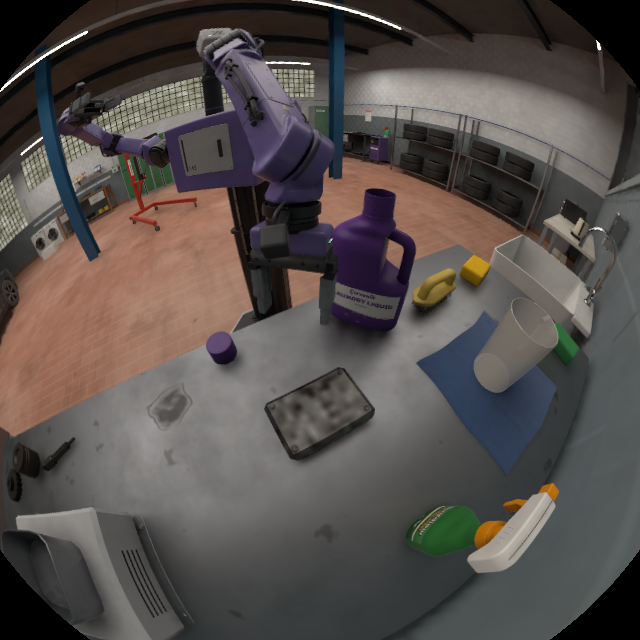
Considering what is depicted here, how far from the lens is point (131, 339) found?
1584 millimetres

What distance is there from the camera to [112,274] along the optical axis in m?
2.300

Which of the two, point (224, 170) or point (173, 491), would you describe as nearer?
point (173, 491)

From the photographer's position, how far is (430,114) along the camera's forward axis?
3.944m

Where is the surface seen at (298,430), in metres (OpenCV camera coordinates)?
(-0.033, 0.171, 0.339)

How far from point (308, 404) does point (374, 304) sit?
224 millimetres

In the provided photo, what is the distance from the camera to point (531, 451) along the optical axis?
289mm

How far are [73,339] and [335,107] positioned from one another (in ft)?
17.620

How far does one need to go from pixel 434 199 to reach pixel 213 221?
391.2cm

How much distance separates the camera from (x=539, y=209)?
2.946 m

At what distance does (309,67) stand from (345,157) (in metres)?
4.070

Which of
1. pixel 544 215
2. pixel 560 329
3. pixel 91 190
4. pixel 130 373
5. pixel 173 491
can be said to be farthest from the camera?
pixel 91 190

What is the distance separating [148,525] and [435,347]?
2.206 ft

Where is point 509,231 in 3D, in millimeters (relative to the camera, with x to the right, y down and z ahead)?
(3431, -1602, 3126)

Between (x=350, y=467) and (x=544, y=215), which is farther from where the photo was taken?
(x=544, y=215)

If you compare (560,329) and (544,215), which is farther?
(544,215)

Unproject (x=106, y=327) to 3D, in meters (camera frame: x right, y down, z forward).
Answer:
(-2.105, 0.074, 1.673)

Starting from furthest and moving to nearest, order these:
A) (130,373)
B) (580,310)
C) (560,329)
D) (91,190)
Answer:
1. (91,190)
2. (130,373)
3. (580,310)
4. (560,329)

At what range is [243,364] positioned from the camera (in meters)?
0.454

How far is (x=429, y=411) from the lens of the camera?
0.381 meters

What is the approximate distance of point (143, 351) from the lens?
4.947 ft

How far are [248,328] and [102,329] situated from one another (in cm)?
229.9

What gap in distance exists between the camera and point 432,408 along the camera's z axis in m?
0.384
